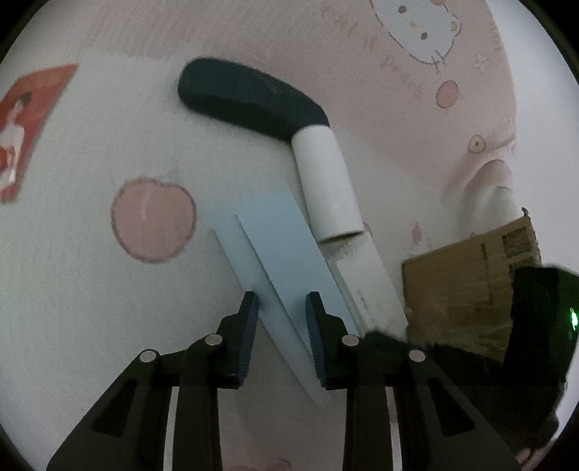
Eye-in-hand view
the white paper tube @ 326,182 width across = 4.1 centimetres
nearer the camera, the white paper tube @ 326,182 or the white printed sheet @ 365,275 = the white paper tube
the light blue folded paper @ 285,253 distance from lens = 12.7 centimetres
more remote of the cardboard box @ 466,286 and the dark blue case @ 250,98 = the cardboard box
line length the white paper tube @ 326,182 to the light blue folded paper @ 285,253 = 7.7 centimetres
